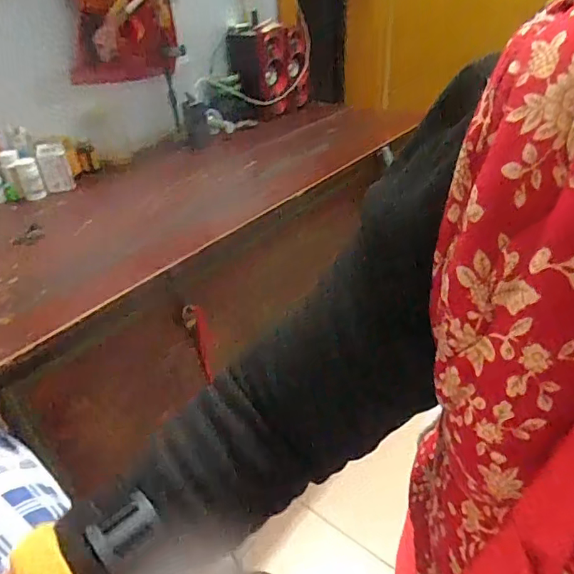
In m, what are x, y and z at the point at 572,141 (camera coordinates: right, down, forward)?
(0.092, -0.047, 0.158)

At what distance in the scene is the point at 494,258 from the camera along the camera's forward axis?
17.4 centimetres

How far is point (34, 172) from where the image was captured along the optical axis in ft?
3.835

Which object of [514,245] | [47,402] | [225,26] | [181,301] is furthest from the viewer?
[225,26]

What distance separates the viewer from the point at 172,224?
3.946 feet

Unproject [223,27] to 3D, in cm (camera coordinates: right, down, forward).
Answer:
(-19.6, -80.0, 151.2)

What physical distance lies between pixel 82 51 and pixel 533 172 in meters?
1.323

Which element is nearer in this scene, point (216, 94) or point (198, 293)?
point (198, 293)

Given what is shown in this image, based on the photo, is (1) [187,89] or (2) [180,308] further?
(1) [187,89]

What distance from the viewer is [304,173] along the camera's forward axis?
54.38 inches

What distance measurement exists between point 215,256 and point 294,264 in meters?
0.211

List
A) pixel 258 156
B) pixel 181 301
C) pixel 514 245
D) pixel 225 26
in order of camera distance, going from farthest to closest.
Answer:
pixel 225 26, pixel 258 156, pixel 181 301, pixel 514 245

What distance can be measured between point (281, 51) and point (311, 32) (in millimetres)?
227

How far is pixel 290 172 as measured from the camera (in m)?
1.375

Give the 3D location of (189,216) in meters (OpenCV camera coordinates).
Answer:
(-0.240, -0.174, 1.207)

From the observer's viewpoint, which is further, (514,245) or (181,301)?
(181,301)

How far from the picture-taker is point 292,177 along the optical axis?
1.376 metres

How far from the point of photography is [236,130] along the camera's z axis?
1520 mm

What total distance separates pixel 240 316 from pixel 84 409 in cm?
34.4

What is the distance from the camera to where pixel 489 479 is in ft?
0.628

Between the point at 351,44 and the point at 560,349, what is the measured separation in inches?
73.59

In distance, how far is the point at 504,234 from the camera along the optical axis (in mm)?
170

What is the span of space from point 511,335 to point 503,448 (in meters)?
0.045
